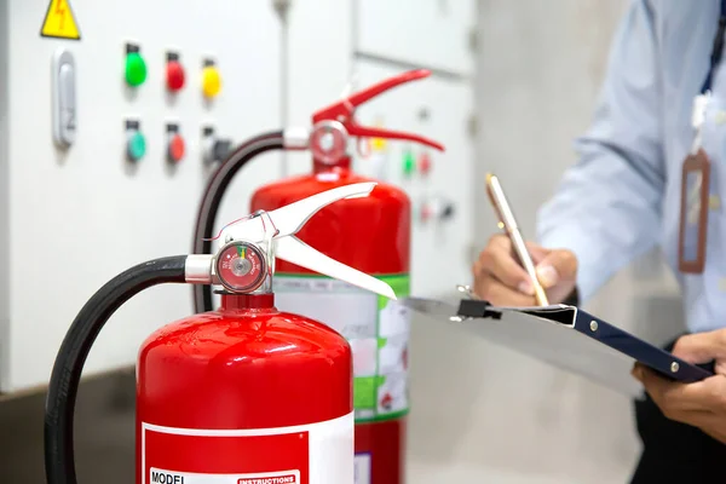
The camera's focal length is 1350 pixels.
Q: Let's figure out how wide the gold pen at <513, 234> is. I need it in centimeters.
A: about 1.2 cm
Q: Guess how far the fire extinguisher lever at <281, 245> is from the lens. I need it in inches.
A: about 40.3 in
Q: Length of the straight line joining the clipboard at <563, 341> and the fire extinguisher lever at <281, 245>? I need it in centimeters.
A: about 30.3 cm
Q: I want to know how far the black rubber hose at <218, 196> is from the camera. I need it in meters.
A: about 1.288 m
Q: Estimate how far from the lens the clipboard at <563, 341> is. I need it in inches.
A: about 46.8 in
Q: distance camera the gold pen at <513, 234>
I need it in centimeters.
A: about 129.6 cm
